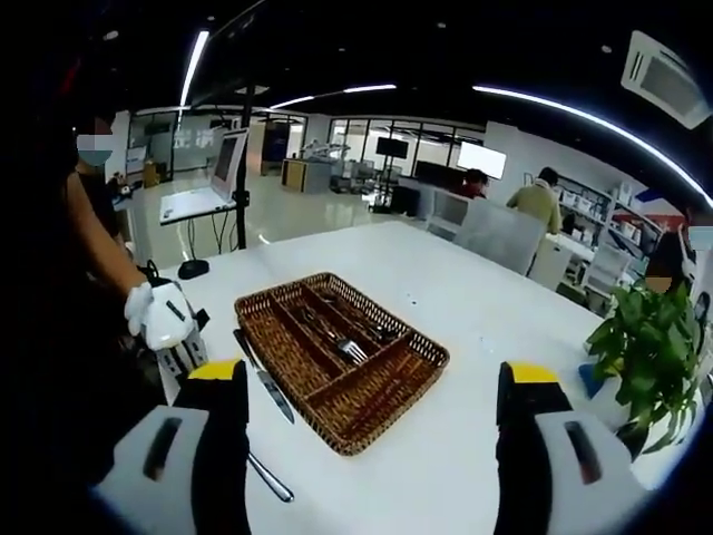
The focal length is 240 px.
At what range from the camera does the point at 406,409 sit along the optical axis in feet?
1.00

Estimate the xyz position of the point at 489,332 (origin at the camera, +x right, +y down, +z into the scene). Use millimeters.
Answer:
(302, 187, 521)

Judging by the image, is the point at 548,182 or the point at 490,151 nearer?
the point at 548,182

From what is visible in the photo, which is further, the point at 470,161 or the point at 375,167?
the point at 375,167

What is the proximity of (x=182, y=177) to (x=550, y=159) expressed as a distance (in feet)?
29.25

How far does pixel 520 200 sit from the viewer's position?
1.89m

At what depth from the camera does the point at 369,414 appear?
29.7 cm

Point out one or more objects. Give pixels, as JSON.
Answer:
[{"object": "white glove", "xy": [162, 314]}]

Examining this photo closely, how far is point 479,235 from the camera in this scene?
1.14 meters

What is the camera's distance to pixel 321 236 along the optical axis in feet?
2.98

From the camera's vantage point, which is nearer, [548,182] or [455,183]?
[548,182]

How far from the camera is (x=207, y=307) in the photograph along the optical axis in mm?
431

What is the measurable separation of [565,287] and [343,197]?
4.86 metres

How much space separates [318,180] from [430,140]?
3.07 metres

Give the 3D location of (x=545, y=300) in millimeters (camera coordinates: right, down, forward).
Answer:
(679, 161, 719)

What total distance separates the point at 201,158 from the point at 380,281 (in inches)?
260.47

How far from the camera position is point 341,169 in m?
5.70

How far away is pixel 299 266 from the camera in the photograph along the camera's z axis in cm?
66.8
